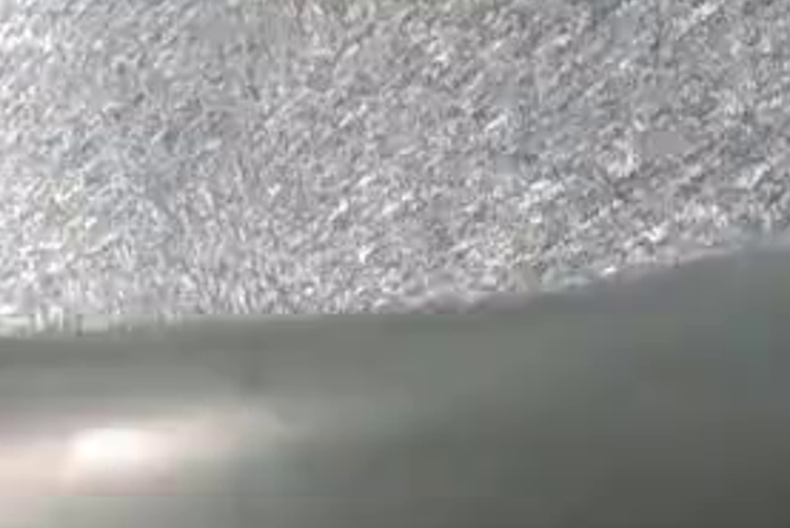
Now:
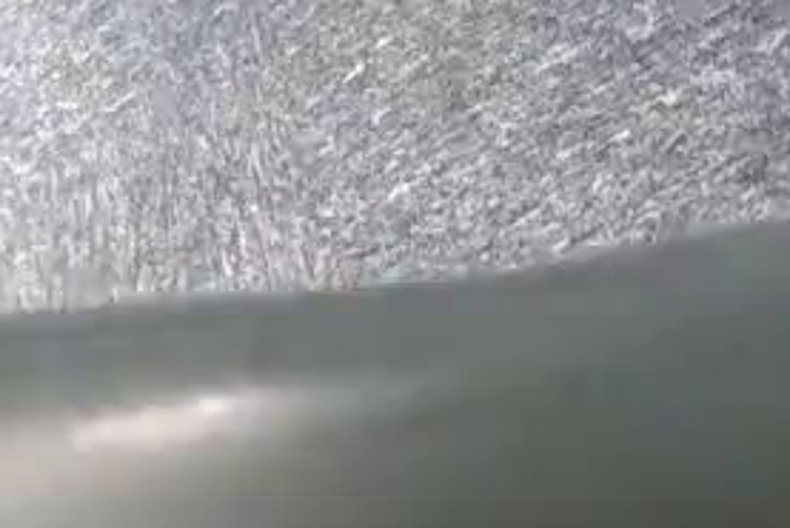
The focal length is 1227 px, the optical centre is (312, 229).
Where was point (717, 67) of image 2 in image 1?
[699, 201]
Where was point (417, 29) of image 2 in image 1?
[400, 167]
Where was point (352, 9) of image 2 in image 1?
[334, 148]
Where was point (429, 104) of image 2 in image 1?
[414, 241]
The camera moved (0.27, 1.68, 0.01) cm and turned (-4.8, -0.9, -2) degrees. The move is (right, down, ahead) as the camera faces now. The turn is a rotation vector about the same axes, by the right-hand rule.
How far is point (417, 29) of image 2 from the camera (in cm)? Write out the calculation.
Same point in image 1: (400, 167)
Lens distortion: small
Without the rotation = (400, 167) rotated by (4.8, 0.9, 2) degrees = (424, 67)
Disparity in y = 67 - 29 = 38 px
Pixels from centre = 67 - 229 = -162 px
Depth = (focal length * move down - pixels from centre * move ahead) / disparity = (1227 * 1.68 - (-162) * 0.01) / 38 = (2061.36 - (-1.62)) / 38 = 2062.98 / 38 = 54.3 cm
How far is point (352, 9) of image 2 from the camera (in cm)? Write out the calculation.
Same point in image 1: (334, 148)
Lens distortion: small
Without the rotation = (334, 148) rotated by (4.8, 0.9, 2) degrees = (358, 45)
Disparity in y = 45 - 9 = 36 px
Pixels from centre = 45 - 229 = -184 px
Depth = (focal length * move down - pixels from centre * move ahead) / disparity = (1227 * 1.68 - (-184) * 0.01) / 36 = (2061.36 - (-1.84)) / 36 = 2063.2 / 36 = 57.3 cm
